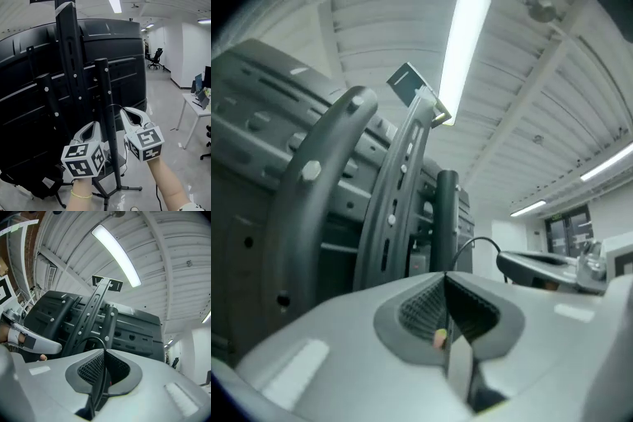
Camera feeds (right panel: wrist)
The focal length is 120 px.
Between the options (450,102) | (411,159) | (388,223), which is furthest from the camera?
(450,102)

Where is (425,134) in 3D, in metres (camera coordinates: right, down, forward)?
(0.005, -0.177, 0.263)

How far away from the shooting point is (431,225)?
24.2 centimetres

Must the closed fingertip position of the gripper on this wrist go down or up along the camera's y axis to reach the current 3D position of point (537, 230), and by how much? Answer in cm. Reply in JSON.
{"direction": "down", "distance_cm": 68.1}

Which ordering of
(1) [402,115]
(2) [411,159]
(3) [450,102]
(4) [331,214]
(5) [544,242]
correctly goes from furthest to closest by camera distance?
1. (5) [544,242]
2. (1) [402,115]
3. (3) [450,102]
4. (2) [411,159]
5. (4) [331,214]

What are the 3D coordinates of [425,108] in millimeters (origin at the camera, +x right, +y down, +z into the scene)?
(1, -271, 275)

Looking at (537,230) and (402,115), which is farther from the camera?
(537,230)

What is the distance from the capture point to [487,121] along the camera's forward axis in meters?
1.227

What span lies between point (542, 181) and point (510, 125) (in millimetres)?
1971

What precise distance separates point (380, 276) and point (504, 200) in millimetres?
3897

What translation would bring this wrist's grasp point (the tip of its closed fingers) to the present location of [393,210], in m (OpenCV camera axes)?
(-0.067, -0.054, 0.078)

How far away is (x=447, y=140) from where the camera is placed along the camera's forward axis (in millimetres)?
1676

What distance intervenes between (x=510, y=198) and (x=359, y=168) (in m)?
3.799

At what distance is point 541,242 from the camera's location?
10.201 feet

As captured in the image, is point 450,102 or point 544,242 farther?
point 544,242

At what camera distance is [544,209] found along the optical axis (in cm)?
290.7

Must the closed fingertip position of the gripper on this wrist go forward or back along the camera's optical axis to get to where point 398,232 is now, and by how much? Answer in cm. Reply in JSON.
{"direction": "forward", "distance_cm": 7.5}

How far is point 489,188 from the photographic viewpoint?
269.4 cm

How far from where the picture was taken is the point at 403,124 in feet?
0.722

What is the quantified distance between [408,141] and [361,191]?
0.448 ft

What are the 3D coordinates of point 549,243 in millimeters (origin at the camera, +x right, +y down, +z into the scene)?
(4543, 1215, 3031)

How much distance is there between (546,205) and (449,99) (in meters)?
4.052

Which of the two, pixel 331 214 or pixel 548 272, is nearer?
pixel 548 272

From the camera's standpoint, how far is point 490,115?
3.702 ft

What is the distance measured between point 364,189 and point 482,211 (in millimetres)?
3994

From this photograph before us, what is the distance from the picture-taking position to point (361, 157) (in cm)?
16.0

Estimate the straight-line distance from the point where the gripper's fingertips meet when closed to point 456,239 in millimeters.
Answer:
112
